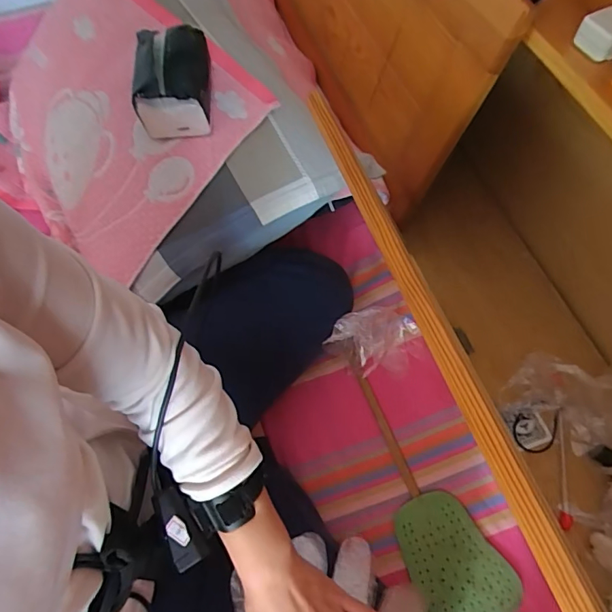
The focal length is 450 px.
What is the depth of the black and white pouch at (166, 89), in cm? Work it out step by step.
Opposite edges: (171, 26), (171, 138)
Actual size ≈ 13.7 cm
Size in the image = 138 - 26 = 112 px
Distance from the camera = focal length × actual size / size in the image = 450 × 13.7 / 112 = 55.0 cm
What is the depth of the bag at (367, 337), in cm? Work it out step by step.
Opposite edges: (336, 322), (401, 364)
Actual size ≈ 11.3 cm
Size in the image = √((401 - 336)² + (364 - 322)²) = 77 px
Distance from the camera = focal length × actual size / size in the image = 450 × 11.3 / 77 = 66.0 cm
